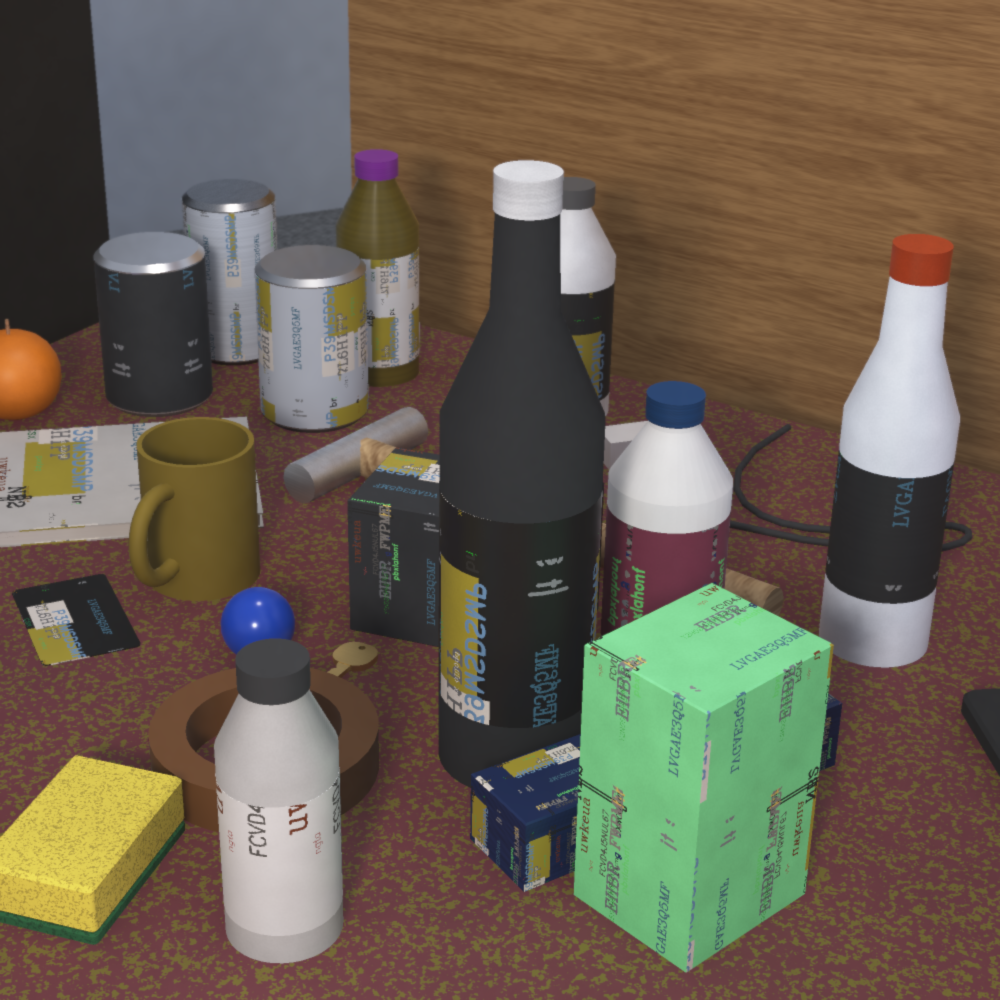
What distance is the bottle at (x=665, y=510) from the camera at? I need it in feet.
3.1 ft
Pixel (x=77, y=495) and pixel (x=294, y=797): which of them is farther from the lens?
pixel (x=77, y=495)
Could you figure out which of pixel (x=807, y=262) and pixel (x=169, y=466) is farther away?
pixel (x=807, y=262)
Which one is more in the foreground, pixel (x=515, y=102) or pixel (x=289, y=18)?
pixel (x=515, y=102)
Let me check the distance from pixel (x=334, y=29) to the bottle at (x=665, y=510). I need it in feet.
11.9 ft
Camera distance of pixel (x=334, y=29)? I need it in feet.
14.4 ft
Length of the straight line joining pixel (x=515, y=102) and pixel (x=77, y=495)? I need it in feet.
1.9 ft
